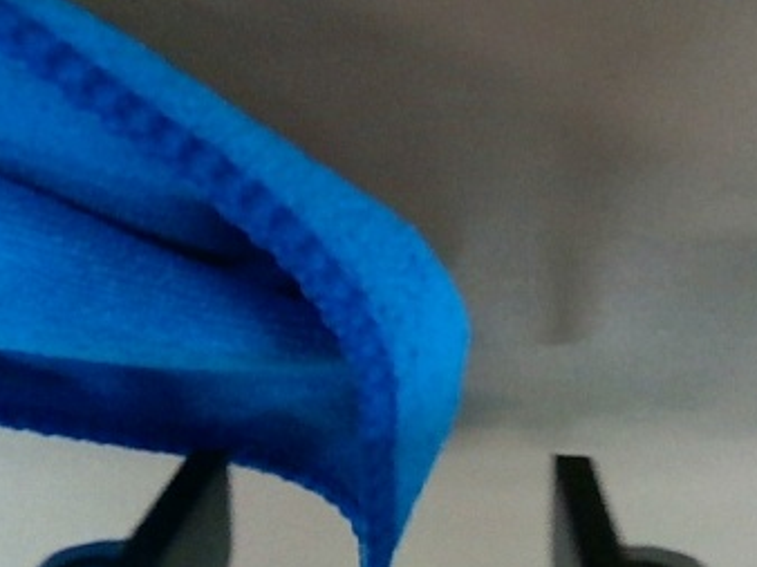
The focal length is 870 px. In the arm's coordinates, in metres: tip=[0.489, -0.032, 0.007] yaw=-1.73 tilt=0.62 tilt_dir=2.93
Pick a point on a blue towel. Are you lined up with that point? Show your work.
Blue towel: at (3, 220)
Where the gripper would land if lowered vertically: (396, 496)
Gap right in the picture ≈ -0.048 m
Gap up in the picture ≈ 0.075 m
Picture right, in the arm's axes = (cos(yaw), sin(yaw)) = (cos(-1.73), sin(-1.73)) = (-0.159, -0.987)
Picture up, in the arm's axes = (-sin(yaw), cos(yaw)) = (0.987, -0.159)
Move = gap right * picture right + gap up * picture up = -0.048 * (-0.159, -0.987) + 0.075 * (0.987, -0.159) = (0.082, 0.035) m
Goal = tip + move = (0.489, -0.032) + (0.082, 0.035) = (0.571, 0.003) m
Length of the move = sqrt(0.082^2 + 0.035^2) = 0.089 m
Lined up (within 0.02 m)? 0.089 >= 0.02, so no
